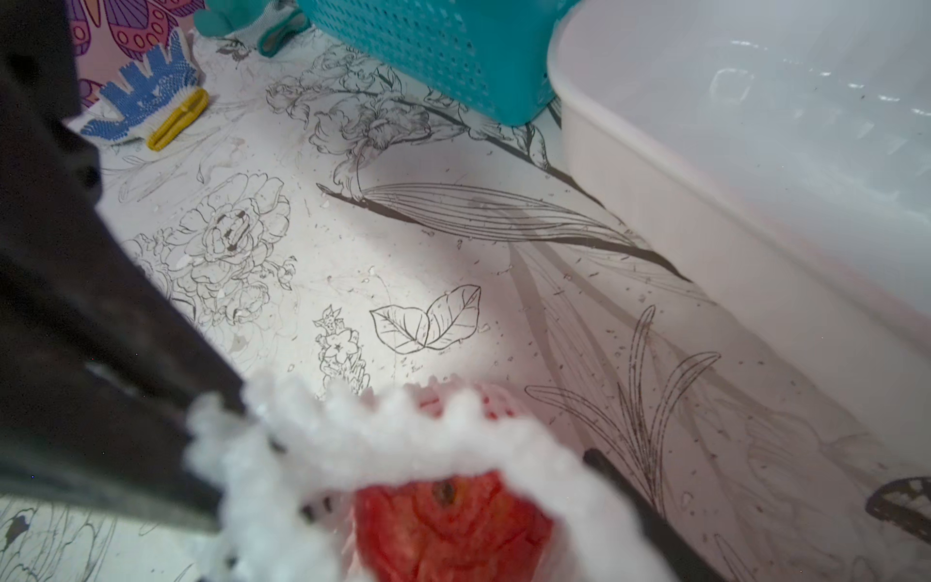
### What is the depth gap between the gripper fingertips and the teal basket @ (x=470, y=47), along the approach direction only?
15.0 centimeters.

### Is the white tub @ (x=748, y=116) less than 40 centimeters from the gripper's fingertips?
Yes.

### In the wrist-mounted camera's picture, how far above or below the tool's aim does the teal basket appear?
Up 11.6 centimeters.

